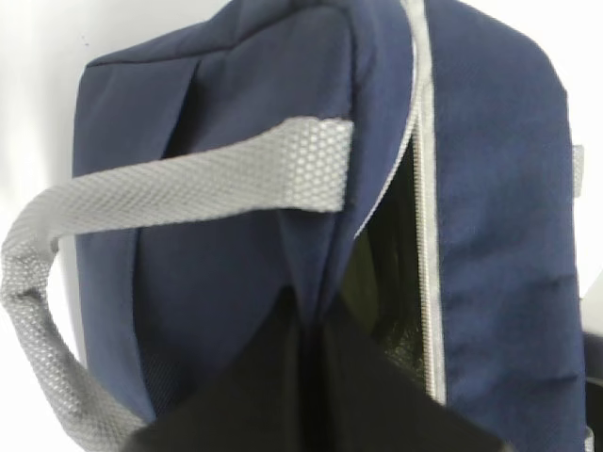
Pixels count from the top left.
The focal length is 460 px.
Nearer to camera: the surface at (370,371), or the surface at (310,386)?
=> the surface at (370,371)
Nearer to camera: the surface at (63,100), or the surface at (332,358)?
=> the surface at (332,358)
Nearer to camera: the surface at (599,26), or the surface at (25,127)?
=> the surface at (25,127)
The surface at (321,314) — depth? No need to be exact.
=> 100 mm
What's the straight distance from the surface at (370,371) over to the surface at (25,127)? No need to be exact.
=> 269 mm
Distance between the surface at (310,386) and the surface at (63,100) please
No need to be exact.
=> 252 mm
